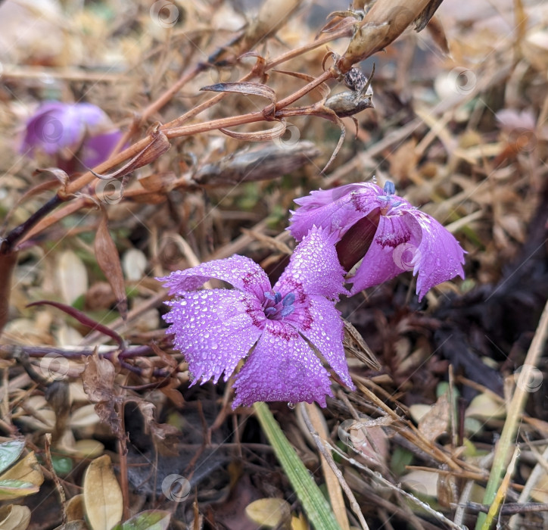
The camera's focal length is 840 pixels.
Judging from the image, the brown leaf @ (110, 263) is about 0.8 inches long.
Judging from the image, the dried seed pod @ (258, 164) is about 1.0 inches long.
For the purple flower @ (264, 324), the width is 1.1 inches.
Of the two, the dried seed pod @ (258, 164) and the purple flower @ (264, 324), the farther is the dried seed pod.
